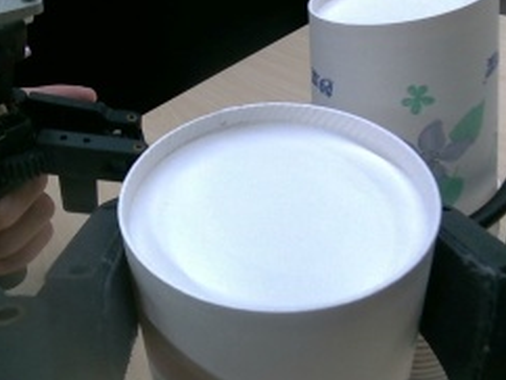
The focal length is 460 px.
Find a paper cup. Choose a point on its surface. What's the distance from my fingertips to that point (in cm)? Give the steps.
Where the fingertips would meet: pixel (267, 224), depth ≈ 11.2 cm
Paper cup: pixel (406, 15), depth ≈ 12.7 cm
Forward = object depth - fingertip depth = 12.7 - 11.2 = 1.5 cm
Right of the fingertips ≈ 4.1 cm
Down from the fingertips ≈ -5.8 cm
Distance = √(forward² + right² + down²) = √(1.5² + 4.1² + (-5.8)²) = 7.3 cm
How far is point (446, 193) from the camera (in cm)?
14.3
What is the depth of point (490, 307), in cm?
7.1
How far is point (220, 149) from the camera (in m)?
0.089
